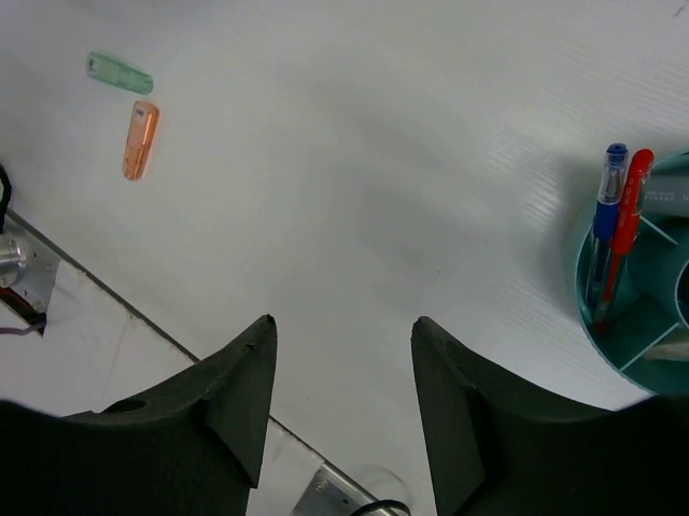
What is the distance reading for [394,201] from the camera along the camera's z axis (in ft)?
1.225

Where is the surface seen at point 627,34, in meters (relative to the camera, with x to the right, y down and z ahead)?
(0.193, -0.161, 0.295)

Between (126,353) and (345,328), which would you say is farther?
(126,353)

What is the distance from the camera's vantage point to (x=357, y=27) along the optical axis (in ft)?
1.176

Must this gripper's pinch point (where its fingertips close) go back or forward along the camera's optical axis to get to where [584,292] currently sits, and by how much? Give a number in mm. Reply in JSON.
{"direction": "forward", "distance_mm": 116}

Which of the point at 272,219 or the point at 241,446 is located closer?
the point at 241,446

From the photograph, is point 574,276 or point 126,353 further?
point 126,353

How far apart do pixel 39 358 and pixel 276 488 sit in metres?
0.385

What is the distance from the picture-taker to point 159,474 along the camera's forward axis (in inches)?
2.20

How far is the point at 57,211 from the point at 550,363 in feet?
1.909

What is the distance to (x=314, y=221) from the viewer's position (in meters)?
0.404

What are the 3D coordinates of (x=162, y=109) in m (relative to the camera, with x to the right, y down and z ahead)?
(-0.201, -0.163, 0.443)

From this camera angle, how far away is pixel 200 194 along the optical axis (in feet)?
1.458

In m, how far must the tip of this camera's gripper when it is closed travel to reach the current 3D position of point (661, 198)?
0.212

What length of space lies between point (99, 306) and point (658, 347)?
0.570 m

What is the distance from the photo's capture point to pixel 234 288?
1.478ft

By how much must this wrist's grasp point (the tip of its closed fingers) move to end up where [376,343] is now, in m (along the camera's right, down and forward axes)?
(0.025, 0.055, 0.255)

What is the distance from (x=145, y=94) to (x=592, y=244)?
445 mm

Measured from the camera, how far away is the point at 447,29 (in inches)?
13.18

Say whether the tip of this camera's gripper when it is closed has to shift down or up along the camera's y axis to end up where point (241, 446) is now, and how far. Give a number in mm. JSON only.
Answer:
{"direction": "down", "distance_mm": 21}

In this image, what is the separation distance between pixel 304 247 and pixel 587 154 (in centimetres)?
25.3

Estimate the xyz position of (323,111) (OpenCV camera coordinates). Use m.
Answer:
(-0.026, -0.137, 0.382)

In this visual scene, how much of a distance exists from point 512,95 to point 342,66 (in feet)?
0.478

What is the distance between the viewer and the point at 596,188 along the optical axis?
31.8 centimetres

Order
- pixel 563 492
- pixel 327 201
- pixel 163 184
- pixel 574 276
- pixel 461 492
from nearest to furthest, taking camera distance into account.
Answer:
pixel 563 492, pixel 461 492, pixel 574 276, pixel 327 201, pixel 163 184

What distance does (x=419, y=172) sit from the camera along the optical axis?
0.362 m

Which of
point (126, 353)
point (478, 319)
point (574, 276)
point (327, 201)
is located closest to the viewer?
point (574, 276)
